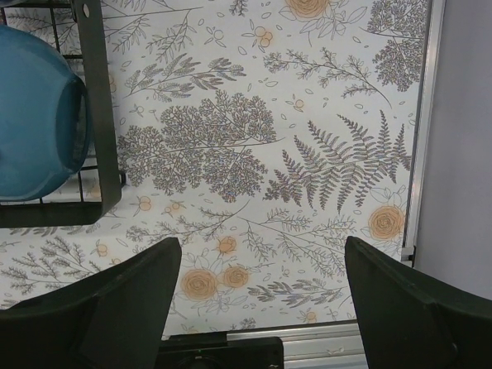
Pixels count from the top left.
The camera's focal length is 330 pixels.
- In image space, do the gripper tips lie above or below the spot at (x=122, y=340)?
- above
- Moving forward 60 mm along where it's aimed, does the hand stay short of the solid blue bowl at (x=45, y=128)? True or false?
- true
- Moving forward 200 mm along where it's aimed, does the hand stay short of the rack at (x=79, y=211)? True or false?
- false
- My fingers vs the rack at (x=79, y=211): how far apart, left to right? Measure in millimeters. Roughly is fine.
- 162 mm left
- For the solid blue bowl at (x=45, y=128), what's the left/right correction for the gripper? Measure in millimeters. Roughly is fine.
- 140 mm left
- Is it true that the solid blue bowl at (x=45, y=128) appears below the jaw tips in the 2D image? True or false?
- false
